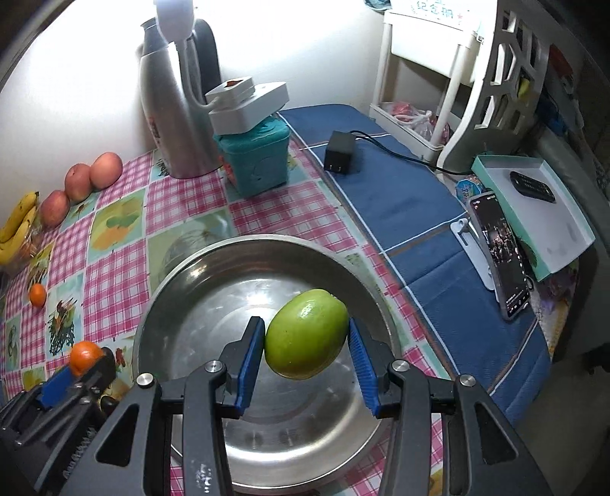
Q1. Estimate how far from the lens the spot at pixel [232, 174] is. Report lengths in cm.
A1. I'd say 26.6 centimeters.

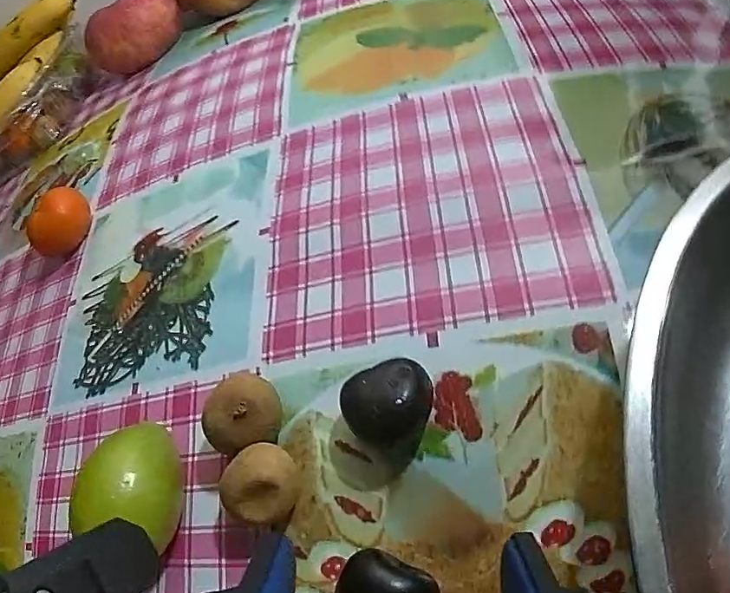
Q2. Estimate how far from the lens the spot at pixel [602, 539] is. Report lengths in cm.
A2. I'd say 12.2 centimeters.

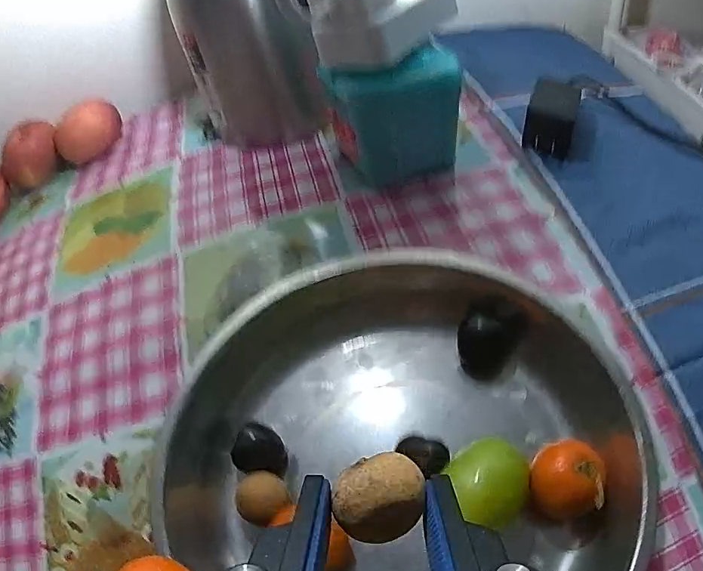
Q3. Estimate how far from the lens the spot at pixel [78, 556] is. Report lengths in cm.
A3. I'd say 20.1 centimeters.

